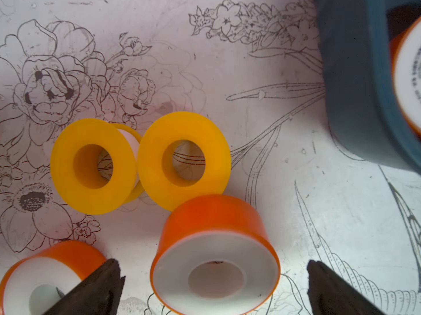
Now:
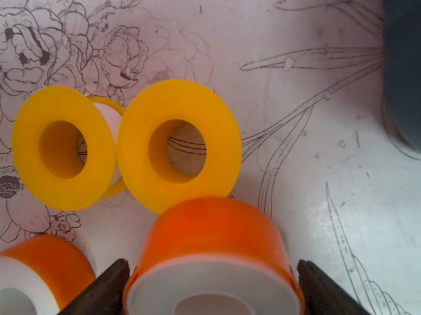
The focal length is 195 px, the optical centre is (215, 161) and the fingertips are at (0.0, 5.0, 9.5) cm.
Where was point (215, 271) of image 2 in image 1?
[217, 242]
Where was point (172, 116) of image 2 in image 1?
[179, 137]
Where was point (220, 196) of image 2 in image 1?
[216, 194]
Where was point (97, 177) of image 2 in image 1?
[122, 185]
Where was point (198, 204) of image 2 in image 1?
[200, 200]
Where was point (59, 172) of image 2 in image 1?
[88, 184]
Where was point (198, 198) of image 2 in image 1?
[201, 196]
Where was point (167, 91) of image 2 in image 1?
[175, 119]
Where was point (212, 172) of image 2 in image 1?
[210, 177]
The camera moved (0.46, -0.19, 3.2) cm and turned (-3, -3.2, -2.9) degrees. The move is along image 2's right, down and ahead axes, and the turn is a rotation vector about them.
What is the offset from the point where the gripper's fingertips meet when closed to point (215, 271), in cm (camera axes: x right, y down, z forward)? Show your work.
Same point in image 1: (217, 242)
Lens distortion: small
With the camera's turn undone = (217, 242) rotated by (3, 3.2, 2.9) degrees = (224, 231)
Shift in y = 231 - 271 = -40 px
Pixels from centre = 231 - 161 = 70 px
Depth = (focal length * move down - pixels from centre * move ahead) / shift = (195 * (-0.19) - 70 * 3.2) / (-40) = (-37.05 - 224) / (-40) = -261.05 / (-40) = 6.5 cm
Right of the camera: about 0.0 cm
Down from the camera: about 3.5 cm
Offset = (right, down, depth) - fingertips = (0.0, 3.5, 6.5) - (0.0, 5.0, 9.5) = (0.0, -1.5, -3.0) cm
Would closing now pinch that exact spot? no
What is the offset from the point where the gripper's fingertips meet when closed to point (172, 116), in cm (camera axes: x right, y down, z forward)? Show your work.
Same point in image 1: (179, 137)
Lens distortion: small
With the camera's turn undone = (179, 137) rotated by (3, 3.2, 2.9) degrees = (191, 125)
Shift in x = 191 - 172 = 19 px
Pixels from centre = 191 - 215 = -24 px
Depth = (focal length * move right - pixels from centre * move ahead) / shift = (195 * 0.46 - (-24) * 3.2) / 19 = (89.7 - (-76.8)) / 19 = 166.5 / 19 = 8.8 cm
Right of the camera = (x - centre x) * depth / focal length = (172 - 215) * 8.8 / 195 = -1.9 cm
Down from the camera = (y - centre y) * depth / focal length = (116 - 161) * 8.8 / 195 = -2.0 cm
Offset = (right, down, depth) - fingertips = (-1.9, -2.0, 8.8) - (0.0, 5.0, 9.5) = (-1.9, -7.0, -0.7) cm
Would closing now pinch that exact spot? no
